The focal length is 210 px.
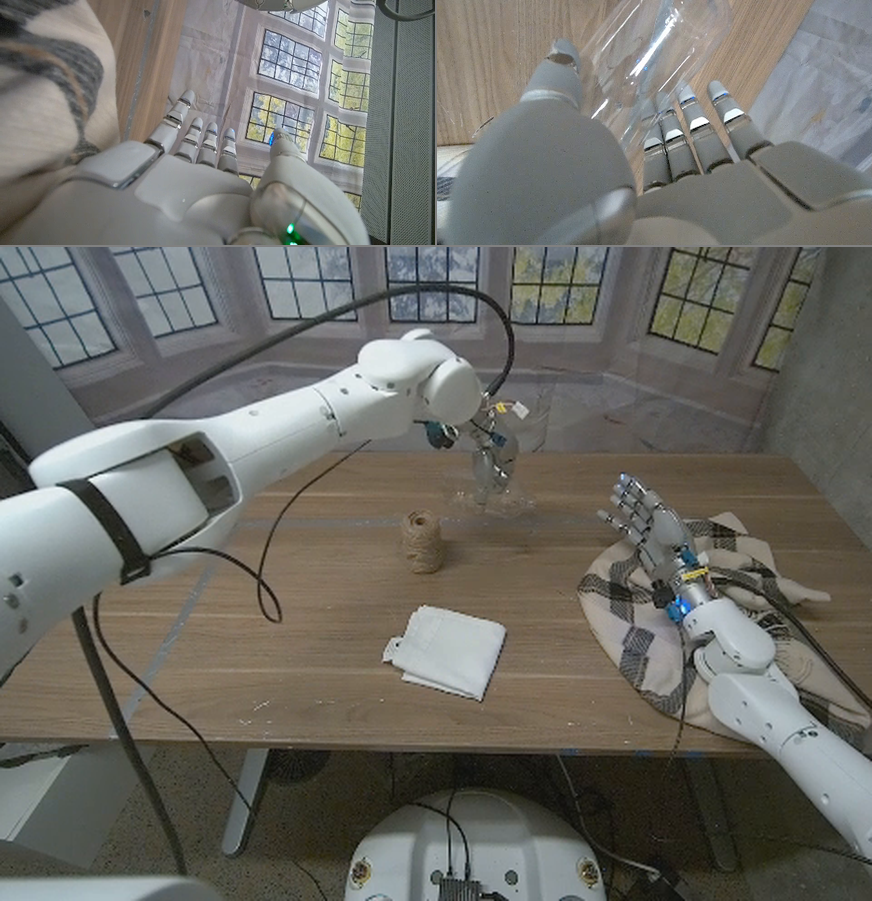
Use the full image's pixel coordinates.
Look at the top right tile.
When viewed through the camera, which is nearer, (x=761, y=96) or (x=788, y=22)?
(x=788, y=22)

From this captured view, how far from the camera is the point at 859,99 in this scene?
0.286 m

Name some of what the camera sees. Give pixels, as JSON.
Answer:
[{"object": "clear bottle", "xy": [662, 36]}]

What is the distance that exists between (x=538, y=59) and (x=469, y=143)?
0.138m

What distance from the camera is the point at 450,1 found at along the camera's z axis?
192 mm

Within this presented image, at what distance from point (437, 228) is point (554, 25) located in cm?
30.7

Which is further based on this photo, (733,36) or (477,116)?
(733,36)

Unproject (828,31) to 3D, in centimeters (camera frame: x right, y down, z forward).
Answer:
(27.7, -13.3, 32.6)

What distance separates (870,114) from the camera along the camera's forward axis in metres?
0.275

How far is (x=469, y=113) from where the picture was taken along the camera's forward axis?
0.247m

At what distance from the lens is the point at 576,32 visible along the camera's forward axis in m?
0.243

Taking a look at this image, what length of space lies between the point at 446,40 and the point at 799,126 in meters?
0.485

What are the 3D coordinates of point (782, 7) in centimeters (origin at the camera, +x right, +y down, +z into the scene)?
(20.6, -16.9, 33.2)

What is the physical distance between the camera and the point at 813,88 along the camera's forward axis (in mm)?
340

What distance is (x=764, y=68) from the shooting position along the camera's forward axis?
1.291ft

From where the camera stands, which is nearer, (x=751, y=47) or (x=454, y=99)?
(x=454, y=99)

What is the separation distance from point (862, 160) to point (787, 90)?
149mm

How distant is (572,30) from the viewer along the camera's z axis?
24.0 centimetres
